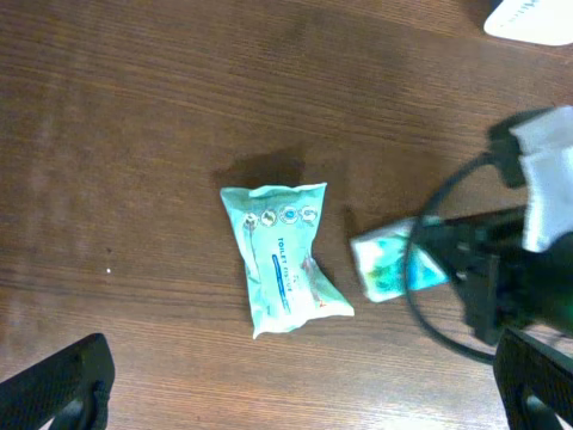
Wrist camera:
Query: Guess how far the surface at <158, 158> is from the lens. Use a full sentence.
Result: Judging by eye, the surface at <158, 158> is 31.8cm from the camera.
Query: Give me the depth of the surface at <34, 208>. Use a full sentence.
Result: In camera coordinates, the surface at <34, 208> has a depth of 31.4cm.
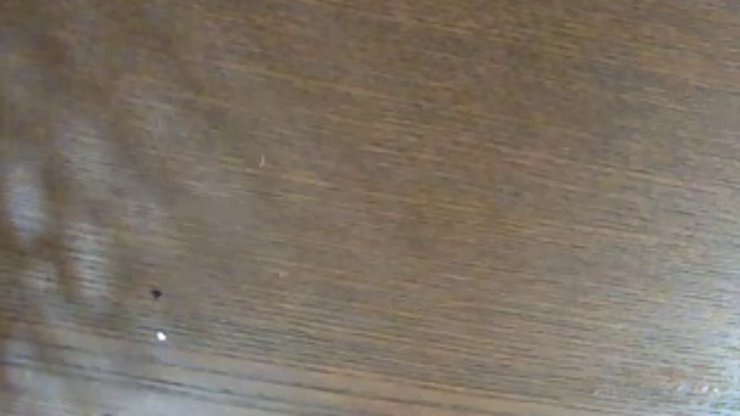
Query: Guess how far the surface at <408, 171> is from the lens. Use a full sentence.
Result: Judging by eye, the surface at <408, 171> is 21.1cm from the camera.
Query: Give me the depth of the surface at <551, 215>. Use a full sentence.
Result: In camera coordinates, the surface at <551, 215> has a depth of 20.6cm.
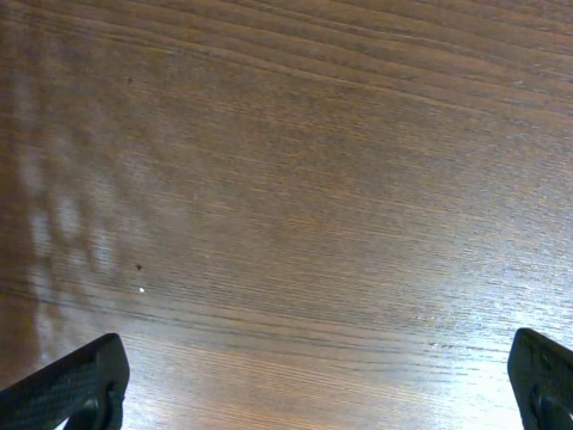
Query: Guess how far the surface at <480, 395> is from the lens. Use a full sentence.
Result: Judging by eye, the surface at <480, 395> is 24.0cm from the camera.
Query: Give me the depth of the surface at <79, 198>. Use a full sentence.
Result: In camera coordinates, the surface at <79, 198> has a depth of 22.7cm.
